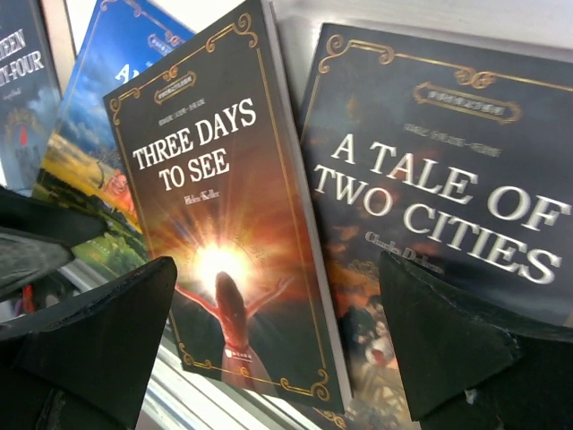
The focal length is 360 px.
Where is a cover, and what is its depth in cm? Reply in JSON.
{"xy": [29, 82], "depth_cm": 28.7}
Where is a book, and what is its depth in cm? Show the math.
Pixel: (203, 124)
Opposite edges: (185, 44), (257, 391)
Apparent span = √((257 - 185)² + (391 - 44)²) = 354 px
Actual span ≈ 20.5 cm
Distance = focal length · actual span / apparent span = 360 · 20.5 / 354 = 20.8 cm
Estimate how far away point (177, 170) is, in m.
0.218
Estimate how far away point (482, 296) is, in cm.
14.7
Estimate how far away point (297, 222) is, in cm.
17.3
